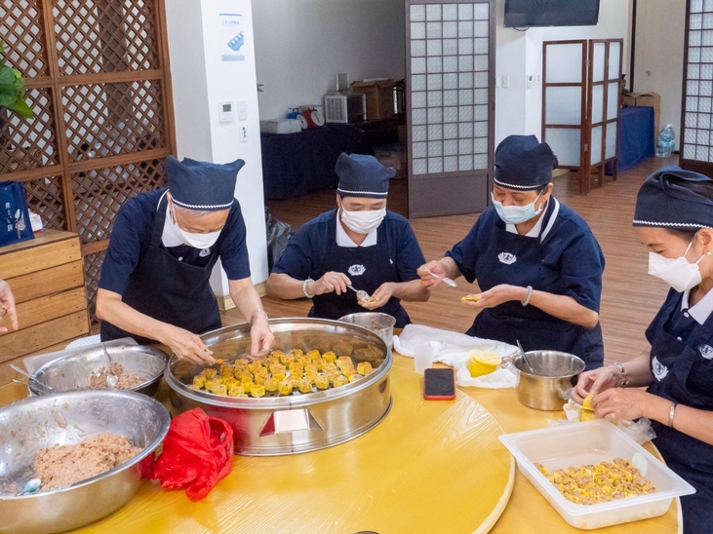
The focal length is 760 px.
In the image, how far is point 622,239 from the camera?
6.86 meters

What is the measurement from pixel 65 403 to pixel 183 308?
0.84 meters

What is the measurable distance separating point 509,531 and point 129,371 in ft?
3.92

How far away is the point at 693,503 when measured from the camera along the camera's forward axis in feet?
6.36

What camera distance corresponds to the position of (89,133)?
4.68m

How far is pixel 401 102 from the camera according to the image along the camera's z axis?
34.1ft

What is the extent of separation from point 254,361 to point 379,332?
0.46m

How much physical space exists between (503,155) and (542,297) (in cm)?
50

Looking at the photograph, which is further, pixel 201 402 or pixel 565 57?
pixel 565 57

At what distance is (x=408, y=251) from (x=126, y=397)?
1461 millimetres

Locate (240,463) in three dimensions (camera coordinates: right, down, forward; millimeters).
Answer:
(-274, 464, 1790)

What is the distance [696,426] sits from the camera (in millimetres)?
1834

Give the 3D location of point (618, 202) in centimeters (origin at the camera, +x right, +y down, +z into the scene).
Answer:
(282, -70, 843)

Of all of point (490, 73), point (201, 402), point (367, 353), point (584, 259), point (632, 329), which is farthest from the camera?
point (490, 73)

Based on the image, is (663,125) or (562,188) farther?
(663,125)

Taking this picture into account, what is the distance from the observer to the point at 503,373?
7.49ft

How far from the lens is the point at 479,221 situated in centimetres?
292

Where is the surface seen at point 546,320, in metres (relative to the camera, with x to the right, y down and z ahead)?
(0.66, 0.19, 2.71)

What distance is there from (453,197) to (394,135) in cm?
247

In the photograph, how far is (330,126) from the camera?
9.31 metres

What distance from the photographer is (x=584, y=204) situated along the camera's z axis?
8.39m

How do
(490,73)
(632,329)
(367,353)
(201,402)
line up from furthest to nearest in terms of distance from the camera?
(490,73)
(632,329)
(367,353)
(201,402)

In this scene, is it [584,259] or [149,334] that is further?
[584,259]
